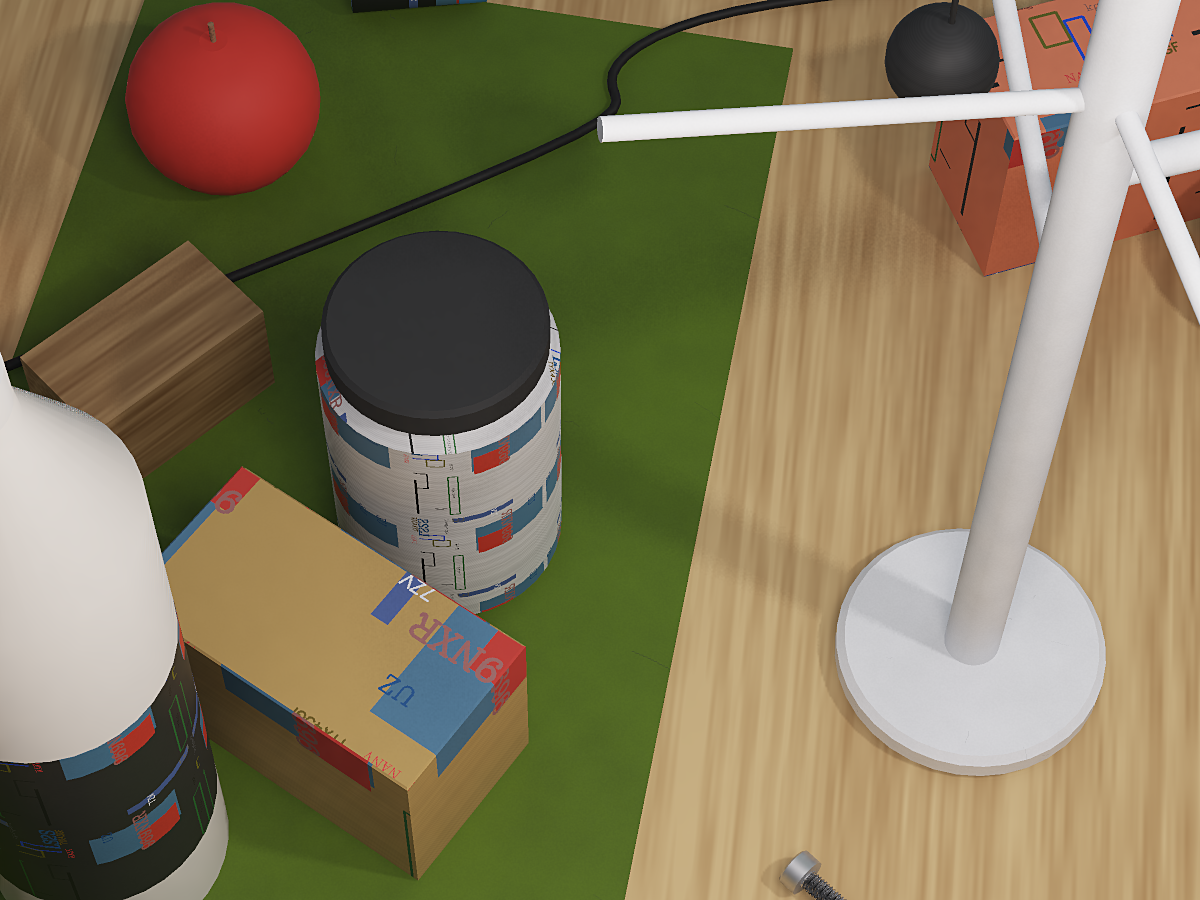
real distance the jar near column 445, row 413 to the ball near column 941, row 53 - 21.0cm
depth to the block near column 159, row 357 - 107.0cm
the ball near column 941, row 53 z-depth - 93.2cm
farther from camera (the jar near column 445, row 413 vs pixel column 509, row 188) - pixel column 509, row 188
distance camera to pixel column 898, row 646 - 104.9cm
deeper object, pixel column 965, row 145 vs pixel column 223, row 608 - pixel column 965, row 145
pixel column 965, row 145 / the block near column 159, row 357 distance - 34.4cm
